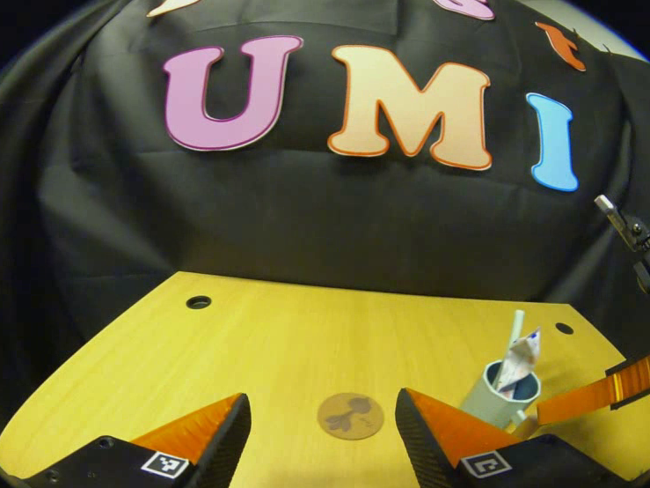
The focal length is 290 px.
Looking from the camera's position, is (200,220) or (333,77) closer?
(333,77)

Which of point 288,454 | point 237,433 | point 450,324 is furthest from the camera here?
point 450,324

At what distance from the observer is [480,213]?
0.549 m

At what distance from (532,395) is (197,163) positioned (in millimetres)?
692

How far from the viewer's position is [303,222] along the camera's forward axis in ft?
1.901

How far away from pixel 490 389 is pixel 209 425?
265 millimetres

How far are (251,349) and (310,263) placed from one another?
0.888 feet

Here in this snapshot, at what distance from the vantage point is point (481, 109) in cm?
47.1

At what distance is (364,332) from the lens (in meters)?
0.468

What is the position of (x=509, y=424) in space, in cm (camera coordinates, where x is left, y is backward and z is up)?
(-20.7, -19.7, -21.5)

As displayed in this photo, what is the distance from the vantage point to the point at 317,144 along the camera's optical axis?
0.517m

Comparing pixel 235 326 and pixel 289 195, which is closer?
pixel 235 326

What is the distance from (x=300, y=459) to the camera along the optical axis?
210 mm

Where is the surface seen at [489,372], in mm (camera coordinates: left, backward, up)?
(-189, -248, -158)

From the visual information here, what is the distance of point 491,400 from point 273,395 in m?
0.261

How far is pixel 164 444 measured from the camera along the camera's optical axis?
0.067 m

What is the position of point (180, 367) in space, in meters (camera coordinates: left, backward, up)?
(0.209, -0.327, -0.193)

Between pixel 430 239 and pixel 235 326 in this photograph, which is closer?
pixel 235 326

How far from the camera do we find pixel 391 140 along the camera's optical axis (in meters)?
0.512

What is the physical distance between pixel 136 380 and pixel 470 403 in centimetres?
43.2

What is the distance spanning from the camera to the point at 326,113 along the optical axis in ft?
1.615

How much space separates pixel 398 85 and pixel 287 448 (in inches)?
26.93

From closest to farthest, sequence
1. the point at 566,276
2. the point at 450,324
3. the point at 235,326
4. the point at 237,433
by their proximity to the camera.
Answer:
1. the point at 237,433
2. the point at 235,326
3. the point at 450,324
4. the point at 566,276
